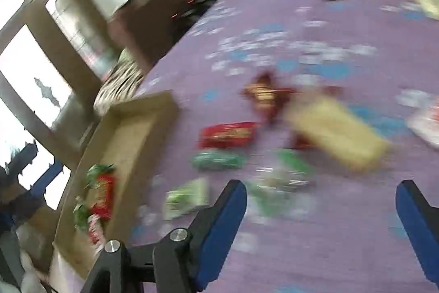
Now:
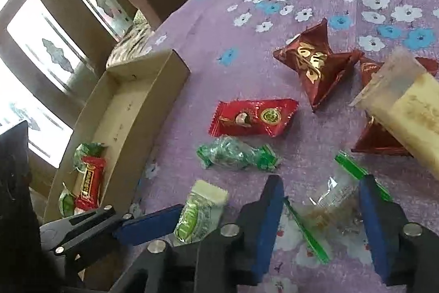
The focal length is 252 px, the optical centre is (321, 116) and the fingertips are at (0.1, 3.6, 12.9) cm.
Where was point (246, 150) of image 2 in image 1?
[224, 157]
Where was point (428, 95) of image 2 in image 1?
[330, 111]
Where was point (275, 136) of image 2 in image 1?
[243, 145]
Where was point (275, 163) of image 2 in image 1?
[244, 162]
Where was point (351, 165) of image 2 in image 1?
[288, 157]
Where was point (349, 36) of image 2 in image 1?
[290, 76]
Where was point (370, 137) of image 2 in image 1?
[297, 139]
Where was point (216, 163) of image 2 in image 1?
[204, 168]
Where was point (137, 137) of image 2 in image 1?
[143, 157]
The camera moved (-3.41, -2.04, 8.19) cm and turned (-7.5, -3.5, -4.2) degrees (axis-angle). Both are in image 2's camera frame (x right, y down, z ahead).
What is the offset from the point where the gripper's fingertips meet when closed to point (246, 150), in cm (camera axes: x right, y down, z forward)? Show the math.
Same point in image 1: (224, 157)
Lens distortion: small
Corrected for the turn = (224, 157) rotated by (7.5, 3.5, 4.2) degrees = (241, 117)
Parallax in y = 117 - 150 = -33 px
Pixels from centre = 117 - 116 = 1 px
Depth = (focal length · move down - pixels from centre · move ahead) / parallax = (252 · (-2.04) - 1 · 8.19) / (-33) = (-514.08 - 8.19) / (-33) = -522.27 / (-33) = 15.8 cm
Right of the camera ≈ -4.9 cm
Down from the camera ≈ 2.3 cm
From the fingertips = (right, down, depth) - fingertips = (-4.9, 2.3, 15.8) - (0.1, 3.6, 12.9) = (-5.0, -1.3, 2.9) cm
If I closed now, would that point be between the fingertips? no
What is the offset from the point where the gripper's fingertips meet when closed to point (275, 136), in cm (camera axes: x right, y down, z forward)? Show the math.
Same point in image 1: (243, 145)
Lens distortion: small
Corrected for the turn = (243, 145) rotated by (7.5, 3.5, 4.2) degrees = (259, 107)
Parallax in y = 107 - 136 = -29 px
Pixels from centre = 107 - 116 = -9 px
Depth = (focal length · move down - pixels from centre · move ahead) / parallax = (252 · (-2.04) - (-9) · 8.19) / (-29) = (-514.08 - (-73.71)) / (-29) = -440.37 / (-29) = 15.2 cm
Right of the camera = (x - centre x) · depth / focal length = (275 - 321) · 15.2 / 252 = -2.8 cm
Down from the camera = (y - centre y) · depth / focal length = (136 - 116) · 15.2 / 252 = 1.2 cm
From the fingertips = (right, down, depth) - fingertips = (-2.8, 1.2, 15.2) - (0.1, 3.6, 12.9) = (-2.9, -2.4, 2.3) cm
If I closed now, would that point be between the fingertips? no
